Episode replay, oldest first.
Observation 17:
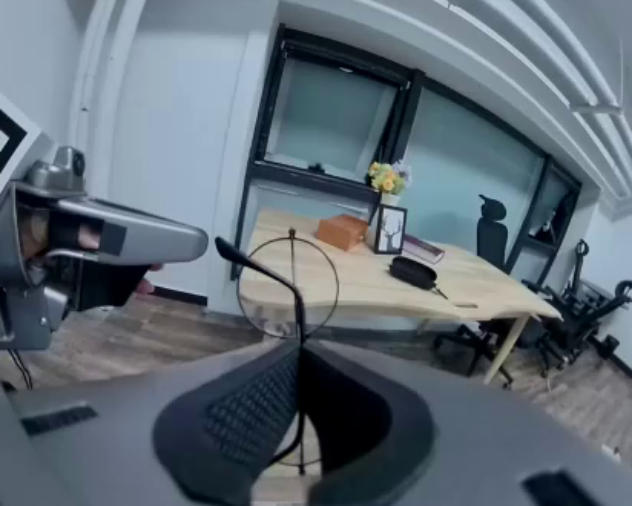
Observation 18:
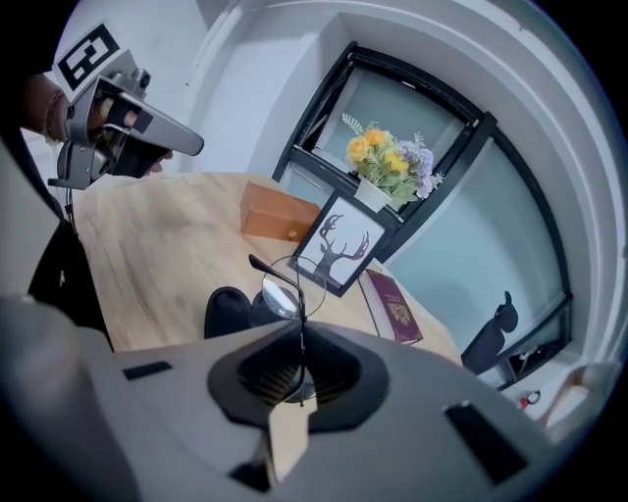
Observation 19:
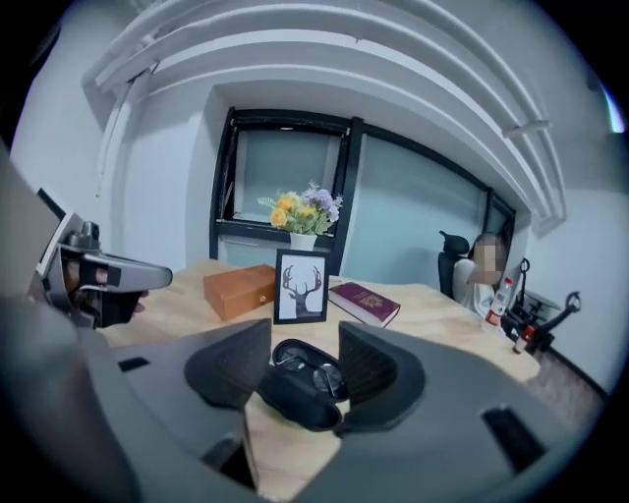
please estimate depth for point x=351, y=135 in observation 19 I'd say 32 in.
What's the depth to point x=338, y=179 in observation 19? Roughly 37 in from the viewpoint.
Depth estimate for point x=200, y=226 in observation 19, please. That's 33 in.
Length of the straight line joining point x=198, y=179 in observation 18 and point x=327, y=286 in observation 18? Somewhere around 21 in.
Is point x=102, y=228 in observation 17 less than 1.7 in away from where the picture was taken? Nope
